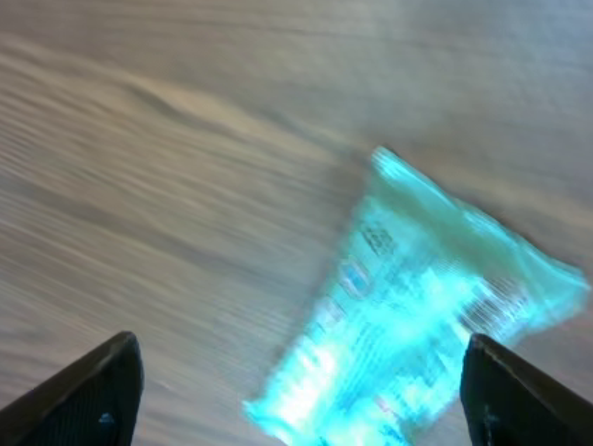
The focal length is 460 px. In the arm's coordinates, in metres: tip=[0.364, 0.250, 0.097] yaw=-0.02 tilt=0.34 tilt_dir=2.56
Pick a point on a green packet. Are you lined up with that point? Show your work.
Green packet: pixel (441, 277)
Spot straight below the gripper: (371, 218)
Gap right in the image ≈ 0.029 m
Gap up in the image ≈ -0.021 m
Image right, in the arm's axes = (cos(yaw), sin(yaw)) = (cos(-0.02), sin(-0.02)) = (1.000, -0.020)
Image up, in the arm's axes = (-sin(yaw), cos(yaw)) = (0.020, 1.000)
Move = gap right × image right + gap up × image up = 0.029 × (1.000, -0.020) + (-0.021) × (0.020, 1.000) = (0.029, -0.022) m
New position = tip + move = (0.364, 0.250) + (0.029, -0.022) = (0.393, 0.228) m
Distance to move = √(0.029² + (-0.022)²) = 0.036 m
Lined up (within 0.02 m)? 0.036 ≥ 0.02, so no
